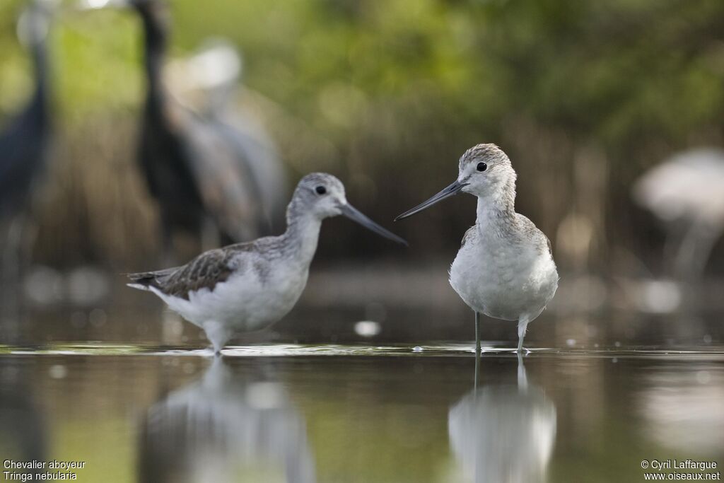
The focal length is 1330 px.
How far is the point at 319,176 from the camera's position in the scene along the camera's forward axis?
784 cm

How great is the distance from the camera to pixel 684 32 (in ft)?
62.5

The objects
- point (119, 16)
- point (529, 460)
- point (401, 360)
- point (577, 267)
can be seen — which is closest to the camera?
point (529, 460)

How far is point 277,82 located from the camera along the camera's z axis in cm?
3144

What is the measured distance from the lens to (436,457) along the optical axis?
4.40 metres

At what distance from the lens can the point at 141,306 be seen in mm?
13453

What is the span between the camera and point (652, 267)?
1831cm

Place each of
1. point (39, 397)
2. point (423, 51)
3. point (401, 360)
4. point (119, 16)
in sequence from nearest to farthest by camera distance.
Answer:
point (39, 397) < point (401, 360) < point (423, 51) < point (119, 16)

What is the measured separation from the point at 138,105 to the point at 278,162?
185 inches

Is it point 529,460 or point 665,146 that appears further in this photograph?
point 665,146

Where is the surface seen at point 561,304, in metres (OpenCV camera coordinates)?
(2.00, 0.63, 13.34)

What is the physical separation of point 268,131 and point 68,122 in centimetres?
326

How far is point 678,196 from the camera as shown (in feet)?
58.2

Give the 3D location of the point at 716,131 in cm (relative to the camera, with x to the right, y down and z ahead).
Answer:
(528, -163, 1981)

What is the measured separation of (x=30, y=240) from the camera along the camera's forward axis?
1892 centimetres

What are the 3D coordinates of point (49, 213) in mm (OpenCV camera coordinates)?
(-4543, -412, 19359)

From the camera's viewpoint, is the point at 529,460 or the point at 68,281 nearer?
the point at 529,460

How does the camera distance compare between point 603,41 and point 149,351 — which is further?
point 603,41

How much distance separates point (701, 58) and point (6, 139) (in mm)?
9997

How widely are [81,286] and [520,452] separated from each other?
519 inches

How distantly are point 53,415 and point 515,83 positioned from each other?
15.8 meters

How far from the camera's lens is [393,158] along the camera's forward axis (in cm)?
1917

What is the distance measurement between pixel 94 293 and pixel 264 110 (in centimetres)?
926
